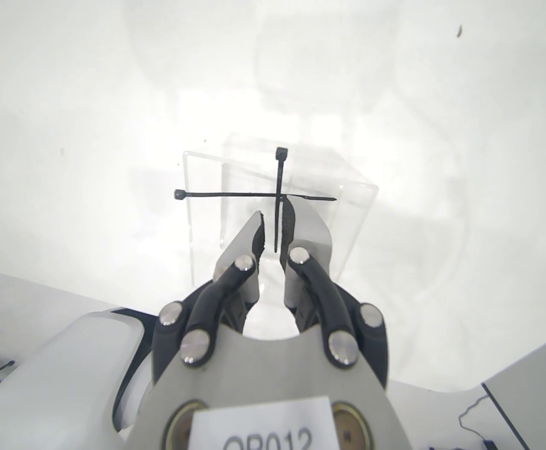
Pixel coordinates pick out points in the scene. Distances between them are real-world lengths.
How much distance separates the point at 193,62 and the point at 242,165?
0.064 metres

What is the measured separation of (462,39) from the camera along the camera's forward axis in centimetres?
9.2

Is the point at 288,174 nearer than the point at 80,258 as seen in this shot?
Yes

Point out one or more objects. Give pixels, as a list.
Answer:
- clear box (200, 220)
- crosswise zip tie (225, 195)
- lengthwise zip tie (280, 179)

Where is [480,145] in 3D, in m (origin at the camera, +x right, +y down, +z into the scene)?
(0.117, -0.040, 0.111)

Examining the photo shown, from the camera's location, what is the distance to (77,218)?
0.577ft

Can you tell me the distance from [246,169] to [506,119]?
0.149 metres

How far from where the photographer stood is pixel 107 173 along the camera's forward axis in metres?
0.151

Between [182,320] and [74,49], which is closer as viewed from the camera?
[182,320]

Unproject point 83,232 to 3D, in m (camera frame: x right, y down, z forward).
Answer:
(-0.187, 0.018, 0.183)

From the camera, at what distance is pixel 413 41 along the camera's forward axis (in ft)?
0.312

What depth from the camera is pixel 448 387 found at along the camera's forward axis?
0.219m

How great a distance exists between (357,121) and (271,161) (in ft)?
0.186

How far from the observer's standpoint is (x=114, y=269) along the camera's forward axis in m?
0.200

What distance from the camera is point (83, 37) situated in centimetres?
11.2

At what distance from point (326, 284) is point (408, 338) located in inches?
7.43

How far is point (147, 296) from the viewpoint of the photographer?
21.3 centimetres

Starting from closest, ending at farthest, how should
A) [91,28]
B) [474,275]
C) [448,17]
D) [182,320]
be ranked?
[182,320]
[448,17]
[91,28]
[474,275]
